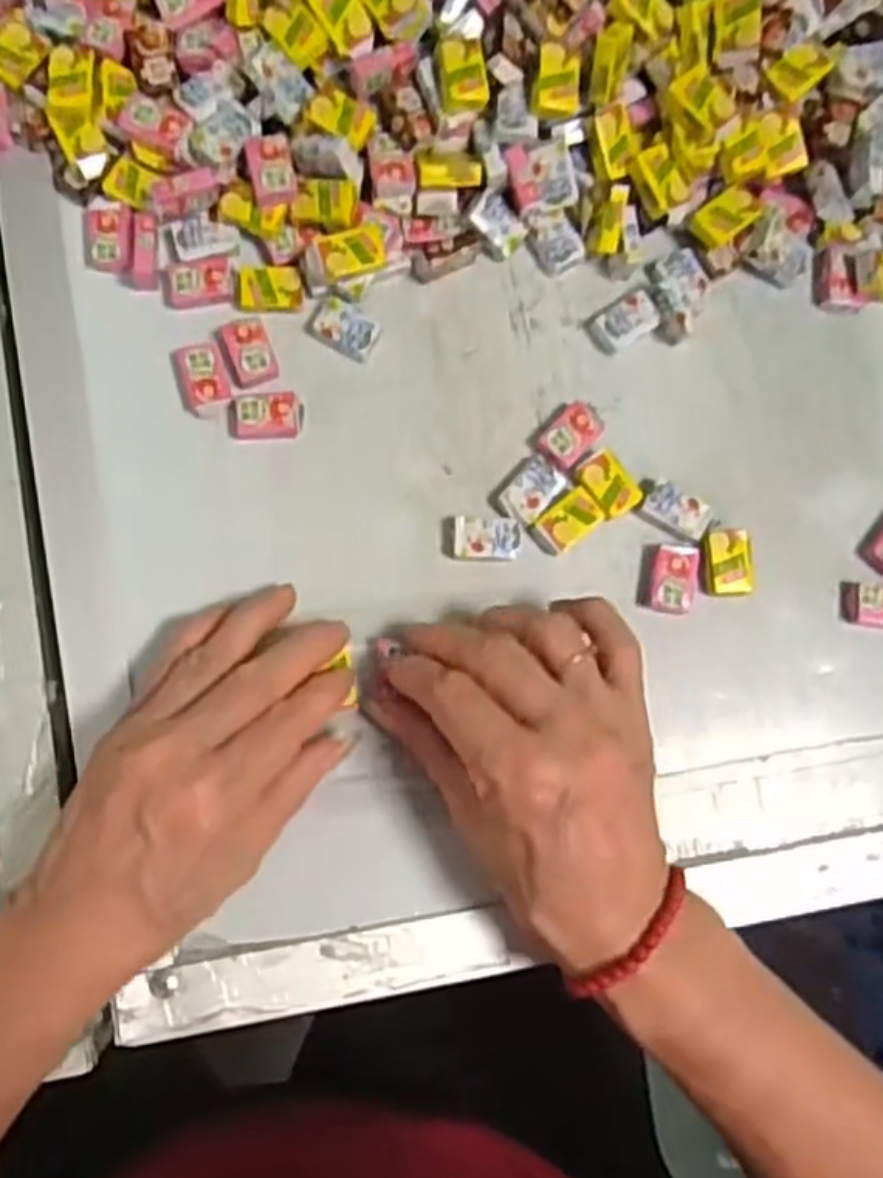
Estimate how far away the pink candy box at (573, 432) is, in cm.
38.2
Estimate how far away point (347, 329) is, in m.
0.38
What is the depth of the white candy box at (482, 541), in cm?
37.5
